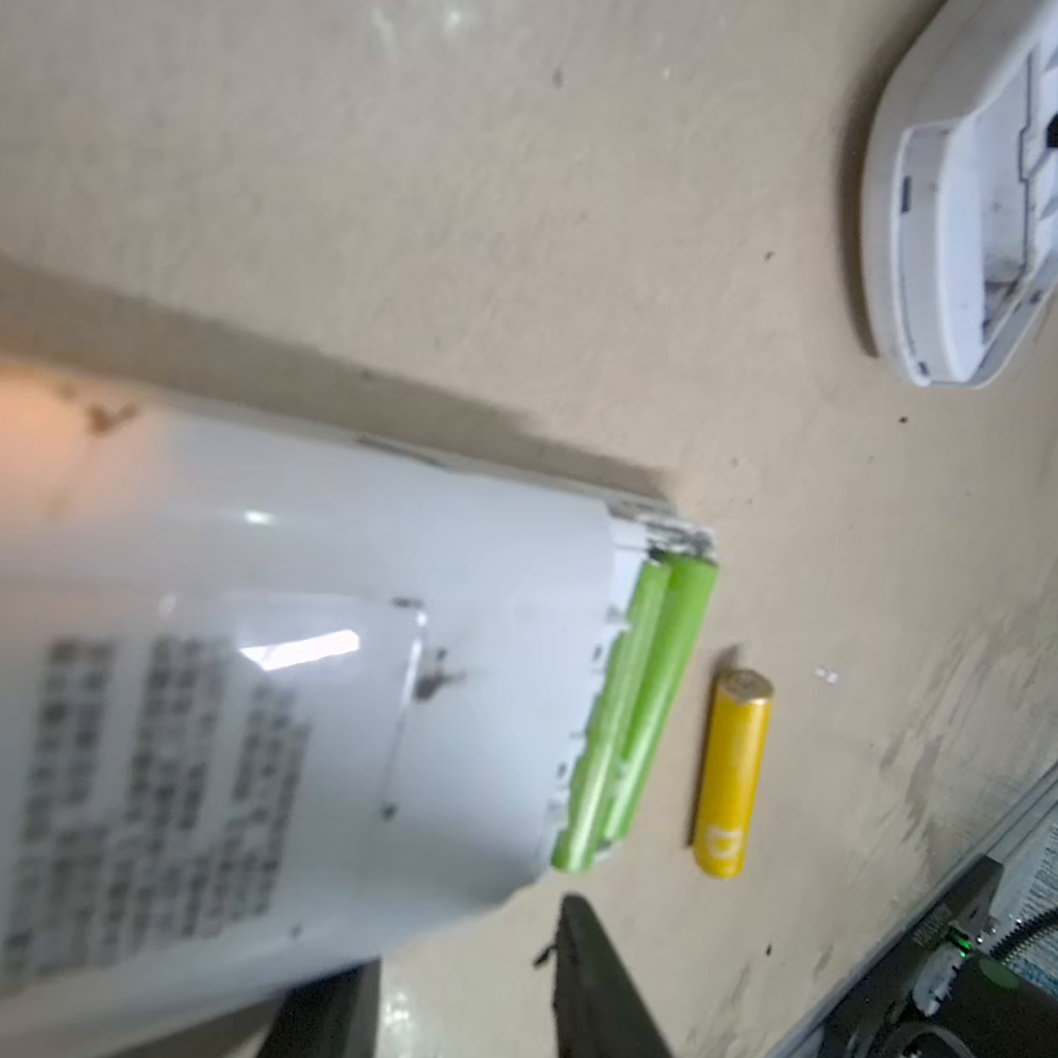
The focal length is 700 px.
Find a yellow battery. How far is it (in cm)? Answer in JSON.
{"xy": [741, 702], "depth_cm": 13.6}
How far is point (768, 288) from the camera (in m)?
0.112
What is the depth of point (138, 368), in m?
0.060
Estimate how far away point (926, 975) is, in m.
0.318
